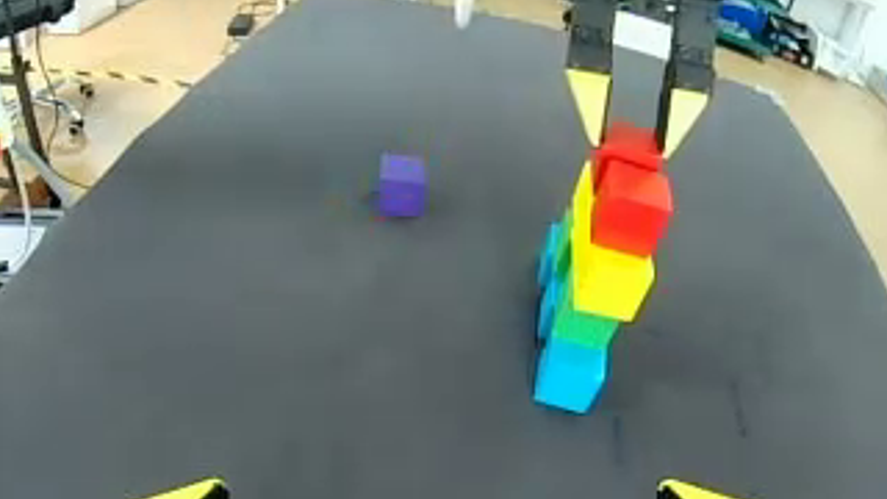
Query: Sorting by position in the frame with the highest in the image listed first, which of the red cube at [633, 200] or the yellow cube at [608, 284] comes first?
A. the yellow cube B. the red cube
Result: B.
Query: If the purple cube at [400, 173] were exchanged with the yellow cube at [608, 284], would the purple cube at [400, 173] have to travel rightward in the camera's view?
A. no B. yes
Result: B.
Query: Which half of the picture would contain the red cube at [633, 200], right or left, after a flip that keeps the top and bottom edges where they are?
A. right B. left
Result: B.
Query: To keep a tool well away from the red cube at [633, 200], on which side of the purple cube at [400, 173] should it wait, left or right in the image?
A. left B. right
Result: A.
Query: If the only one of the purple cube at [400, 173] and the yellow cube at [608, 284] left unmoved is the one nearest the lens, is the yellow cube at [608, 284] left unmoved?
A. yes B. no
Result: A.
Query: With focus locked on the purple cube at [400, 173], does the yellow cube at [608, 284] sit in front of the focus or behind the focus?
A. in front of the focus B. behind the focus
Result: A.
